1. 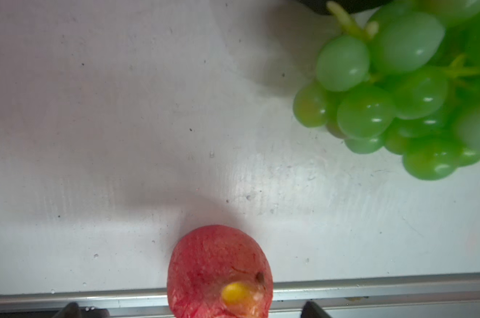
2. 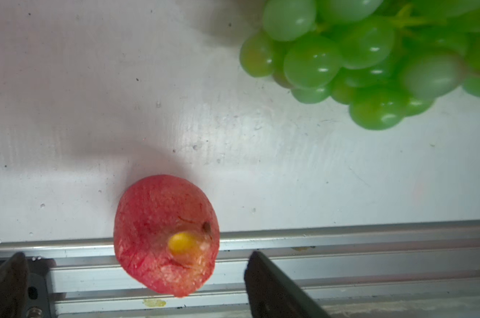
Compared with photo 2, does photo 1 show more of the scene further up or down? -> Up.
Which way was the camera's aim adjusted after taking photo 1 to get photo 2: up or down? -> Down.
